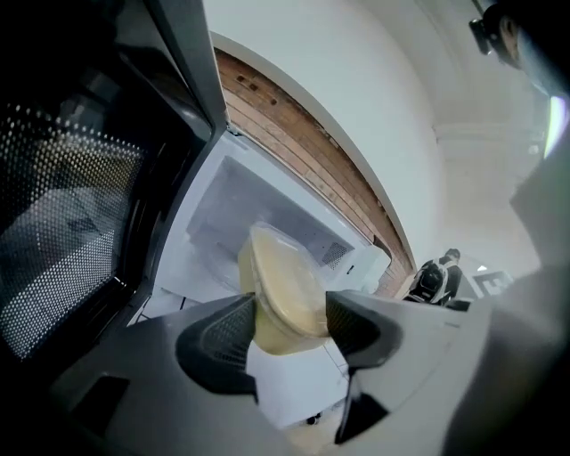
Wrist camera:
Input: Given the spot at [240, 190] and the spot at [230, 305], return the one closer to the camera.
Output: Should be the spot at [230, 305].
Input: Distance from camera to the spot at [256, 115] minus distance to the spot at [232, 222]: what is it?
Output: The spot at [256, 115] is 7.8 centimetres farther back.
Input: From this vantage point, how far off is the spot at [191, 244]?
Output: The spot at [191, 244] sits about 23.1 centimetres away.
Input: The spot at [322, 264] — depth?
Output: 31.0 centimetres or so.
